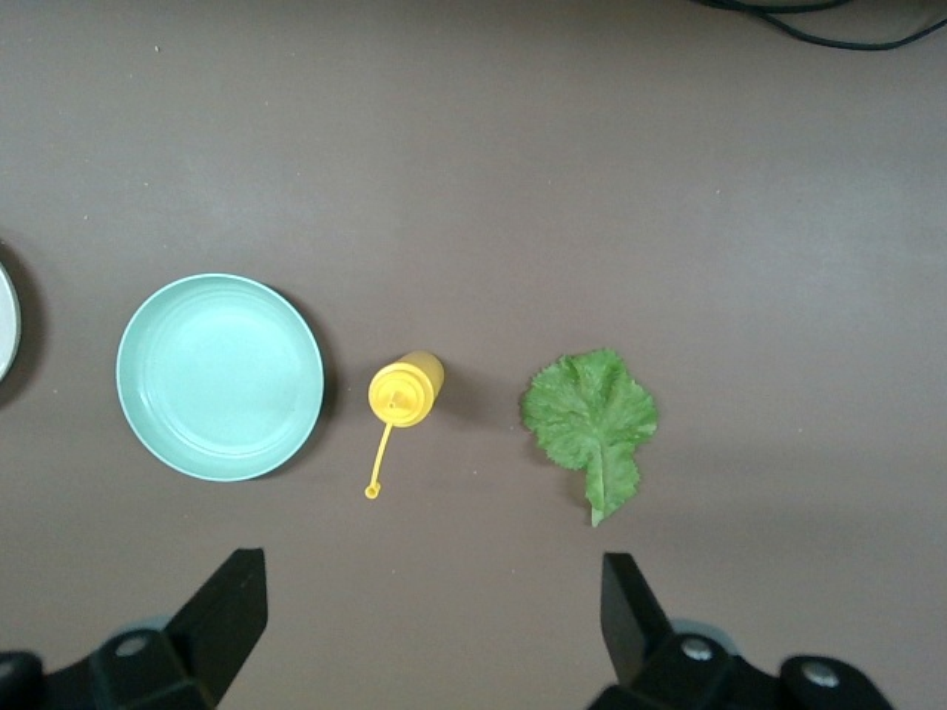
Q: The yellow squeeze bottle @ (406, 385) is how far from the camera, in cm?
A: about 40.8cm
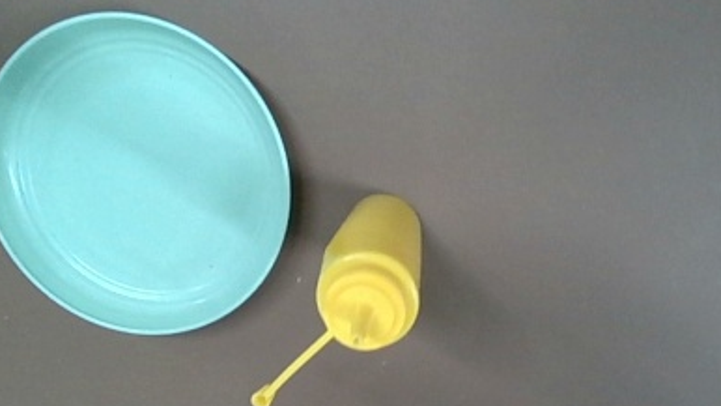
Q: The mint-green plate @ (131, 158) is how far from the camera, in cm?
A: about 46.0cm
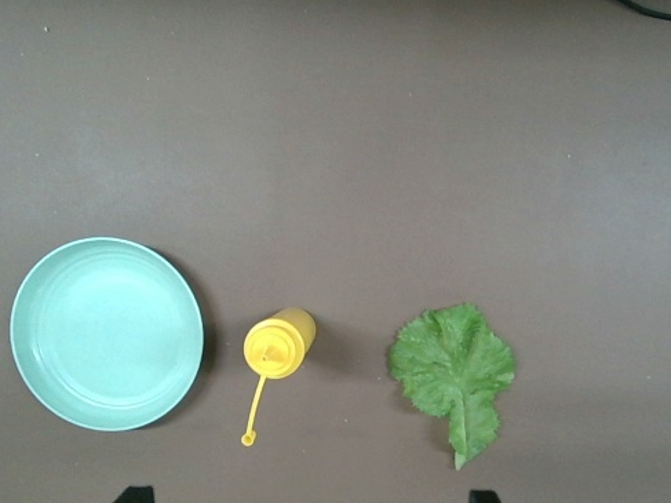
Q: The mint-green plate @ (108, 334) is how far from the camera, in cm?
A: about 55.8cm
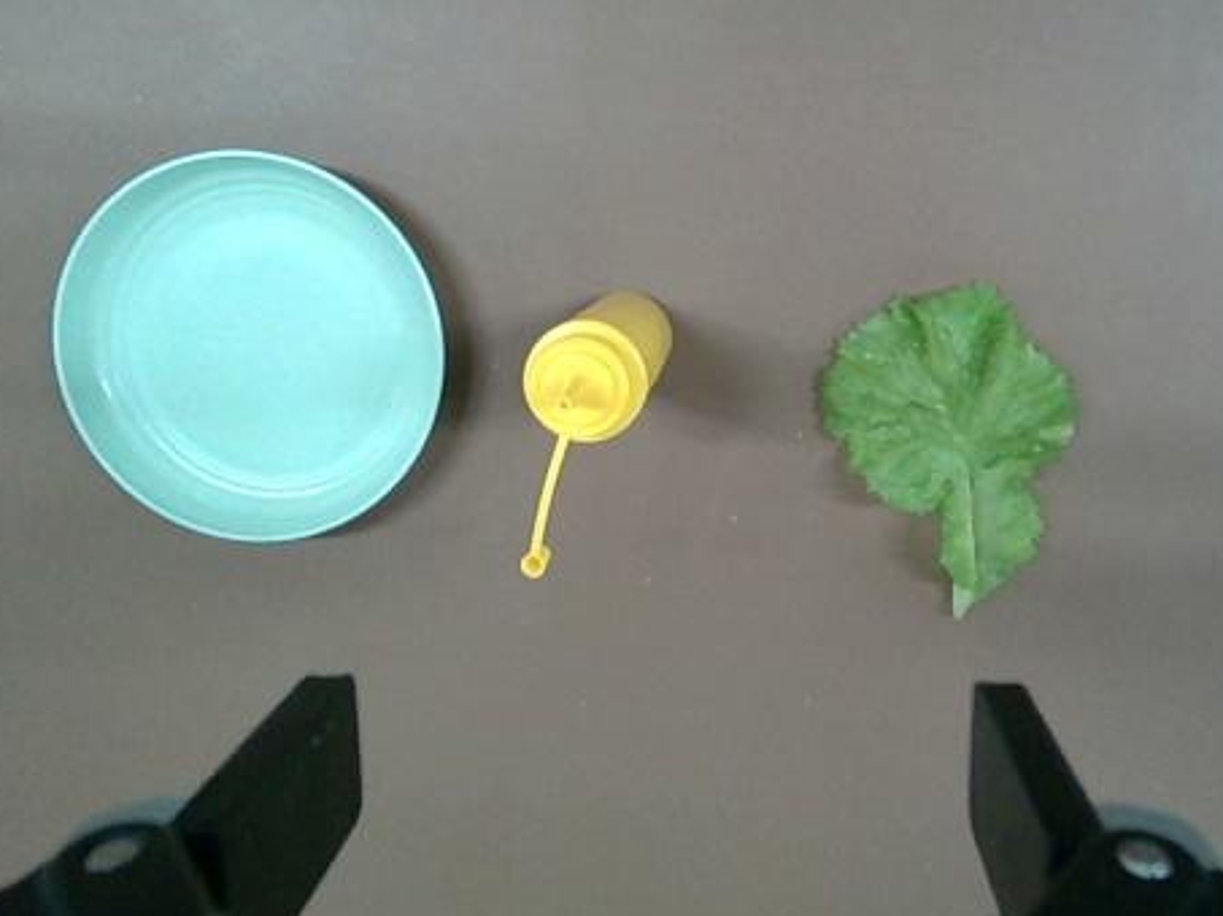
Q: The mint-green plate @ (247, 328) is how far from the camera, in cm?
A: about 53.9cm
